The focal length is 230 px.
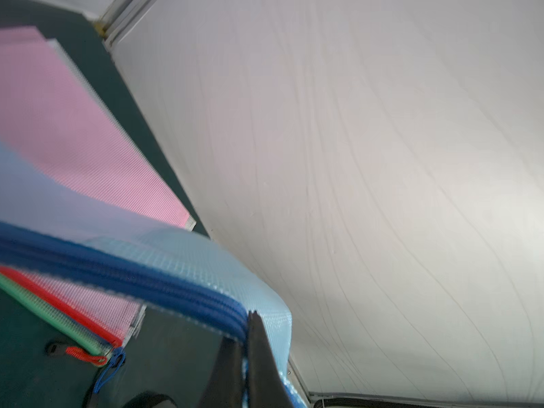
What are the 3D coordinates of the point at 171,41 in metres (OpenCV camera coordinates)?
(-0.192, -0.287, 0.409)

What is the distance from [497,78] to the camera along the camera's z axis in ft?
1.099

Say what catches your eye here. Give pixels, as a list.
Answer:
- blue document bag (171,254)

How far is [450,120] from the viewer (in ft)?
1.194

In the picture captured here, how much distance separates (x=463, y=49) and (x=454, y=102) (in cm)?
6.2

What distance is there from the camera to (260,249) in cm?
54.0

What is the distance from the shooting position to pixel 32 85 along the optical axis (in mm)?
261

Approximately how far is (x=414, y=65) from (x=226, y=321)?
417 millimetres

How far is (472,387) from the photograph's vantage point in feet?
1.732

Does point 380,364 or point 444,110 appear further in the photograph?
point 380,364

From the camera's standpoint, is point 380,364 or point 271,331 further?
point 380,364

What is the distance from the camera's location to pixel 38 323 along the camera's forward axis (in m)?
0.217

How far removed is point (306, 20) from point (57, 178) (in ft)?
1.352

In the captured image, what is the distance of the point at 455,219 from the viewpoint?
41.5 centimetres

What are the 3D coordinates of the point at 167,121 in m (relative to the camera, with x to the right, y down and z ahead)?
(-0.229, -0.167, 0.472)

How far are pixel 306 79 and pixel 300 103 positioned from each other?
3.6cm

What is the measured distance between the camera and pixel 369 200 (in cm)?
43.9

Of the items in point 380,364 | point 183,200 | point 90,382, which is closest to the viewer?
point 90,382
